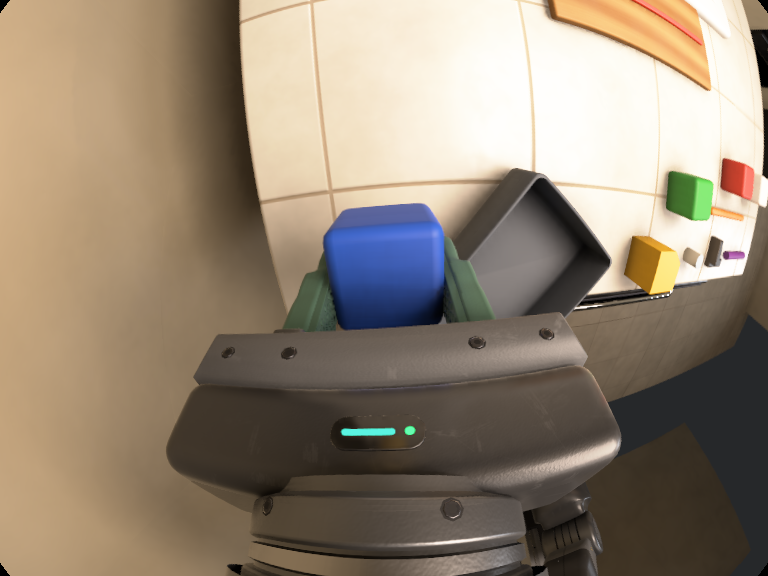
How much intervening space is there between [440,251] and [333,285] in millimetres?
47

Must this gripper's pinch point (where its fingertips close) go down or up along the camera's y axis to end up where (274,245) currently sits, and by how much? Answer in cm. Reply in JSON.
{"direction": "up", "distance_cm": 2.1}

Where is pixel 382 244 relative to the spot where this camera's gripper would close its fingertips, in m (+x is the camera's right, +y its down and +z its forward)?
(-0.003, 0.002, -0.054)

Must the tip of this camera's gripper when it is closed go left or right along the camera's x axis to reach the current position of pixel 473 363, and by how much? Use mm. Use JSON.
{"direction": "right", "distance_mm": 19}

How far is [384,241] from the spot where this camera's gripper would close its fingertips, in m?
0.054

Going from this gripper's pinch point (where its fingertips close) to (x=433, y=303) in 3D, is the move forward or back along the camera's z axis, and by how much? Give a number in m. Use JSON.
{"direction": "back", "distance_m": 0.042}

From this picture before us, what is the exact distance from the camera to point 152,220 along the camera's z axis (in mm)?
342

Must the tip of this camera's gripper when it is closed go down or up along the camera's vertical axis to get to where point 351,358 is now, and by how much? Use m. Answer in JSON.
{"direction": "down", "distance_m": 0.037}

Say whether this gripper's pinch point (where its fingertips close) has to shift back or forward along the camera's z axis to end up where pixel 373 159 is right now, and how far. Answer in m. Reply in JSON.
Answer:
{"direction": "forward", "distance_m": 0.054}

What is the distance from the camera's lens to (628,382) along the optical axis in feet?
5.436

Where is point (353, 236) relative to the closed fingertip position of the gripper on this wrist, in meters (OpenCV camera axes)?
(-0.014, -0.001, -0.054)

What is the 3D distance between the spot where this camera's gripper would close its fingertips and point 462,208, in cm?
10.9

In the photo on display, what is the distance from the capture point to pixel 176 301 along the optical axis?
1.318 ft

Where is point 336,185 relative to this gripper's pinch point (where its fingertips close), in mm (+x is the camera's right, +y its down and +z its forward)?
(-43, -68, 64)

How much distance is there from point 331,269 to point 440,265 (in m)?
0.045

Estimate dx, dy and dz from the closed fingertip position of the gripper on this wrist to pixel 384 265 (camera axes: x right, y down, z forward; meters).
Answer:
(-0.002, 0.010, -0.050)

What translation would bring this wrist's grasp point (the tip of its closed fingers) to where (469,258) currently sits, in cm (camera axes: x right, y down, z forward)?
(6.0, -0.3, 4.0)

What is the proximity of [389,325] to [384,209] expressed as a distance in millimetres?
56

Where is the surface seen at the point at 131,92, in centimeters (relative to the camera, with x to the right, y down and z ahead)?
(-39.1, -30.3, 23.9)

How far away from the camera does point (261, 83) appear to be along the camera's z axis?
0.599ft
